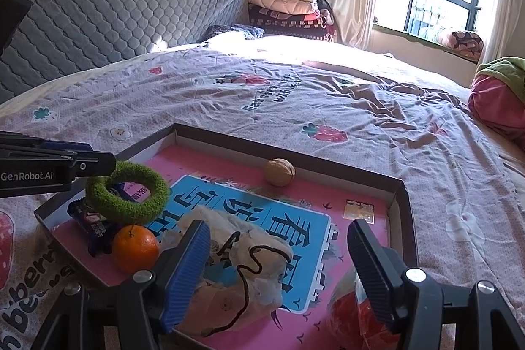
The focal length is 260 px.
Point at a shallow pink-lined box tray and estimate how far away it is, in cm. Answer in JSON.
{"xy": [403, 207], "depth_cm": 24.0}
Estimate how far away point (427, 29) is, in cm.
276.3
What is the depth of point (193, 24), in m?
1.116
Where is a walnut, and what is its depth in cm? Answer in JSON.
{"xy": [278, 172], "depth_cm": 27.7}
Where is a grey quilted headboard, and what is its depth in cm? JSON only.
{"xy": [93, 1], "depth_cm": 56.2}
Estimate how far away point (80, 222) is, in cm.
16.6
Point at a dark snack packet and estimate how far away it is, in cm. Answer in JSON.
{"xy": [89, 226], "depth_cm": 16.3}
